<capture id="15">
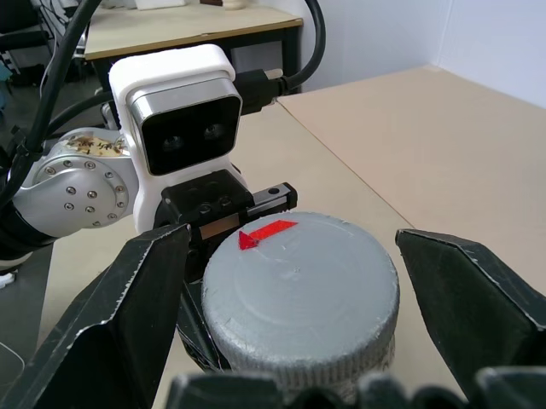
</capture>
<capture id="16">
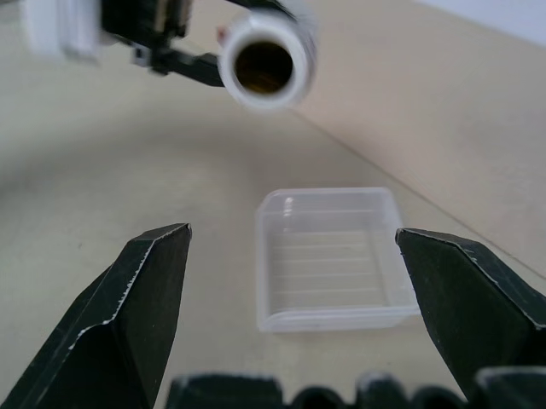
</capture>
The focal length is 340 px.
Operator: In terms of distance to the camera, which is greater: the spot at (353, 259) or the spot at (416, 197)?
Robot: spot at (416, 197)
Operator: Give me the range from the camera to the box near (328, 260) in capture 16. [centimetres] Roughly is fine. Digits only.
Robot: 28
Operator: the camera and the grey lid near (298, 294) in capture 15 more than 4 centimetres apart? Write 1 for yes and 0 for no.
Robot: 1
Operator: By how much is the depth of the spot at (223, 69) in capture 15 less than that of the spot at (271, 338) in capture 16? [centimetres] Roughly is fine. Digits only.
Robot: 10
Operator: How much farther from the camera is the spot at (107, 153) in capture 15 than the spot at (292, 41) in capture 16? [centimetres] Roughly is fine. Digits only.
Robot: 5
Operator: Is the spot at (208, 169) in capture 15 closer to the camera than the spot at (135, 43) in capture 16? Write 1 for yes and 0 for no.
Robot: 1
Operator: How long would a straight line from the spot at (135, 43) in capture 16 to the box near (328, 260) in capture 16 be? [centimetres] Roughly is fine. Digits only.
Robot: 21
